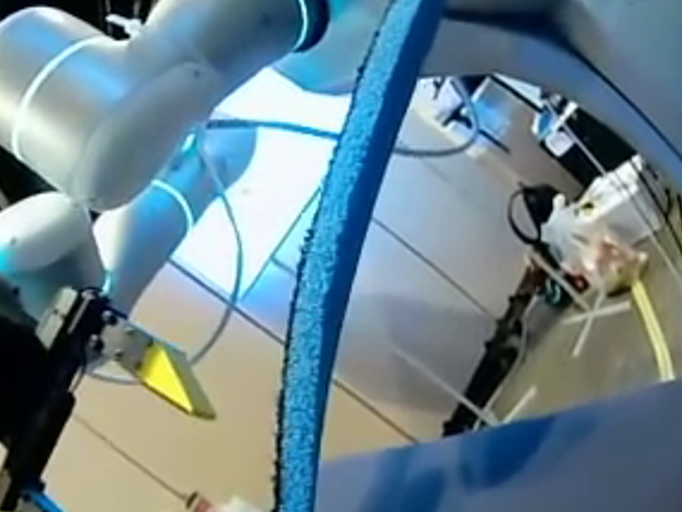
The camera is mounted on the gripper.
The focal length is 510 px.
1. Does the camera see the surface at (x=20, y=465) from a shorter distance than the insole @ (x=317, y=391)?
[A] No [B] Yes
A
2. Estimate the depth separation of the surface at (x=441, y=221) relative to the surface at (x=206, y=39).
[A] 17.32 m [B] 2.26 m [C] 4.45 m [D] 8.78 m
B
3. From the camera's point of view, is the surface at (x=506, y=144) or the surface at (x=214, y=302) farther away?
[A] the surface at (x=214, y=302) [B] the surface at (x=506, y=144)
B
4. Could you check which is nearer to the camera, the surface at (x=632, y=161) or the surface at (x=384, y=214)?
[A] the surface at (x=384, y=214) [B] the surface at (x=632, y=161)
B
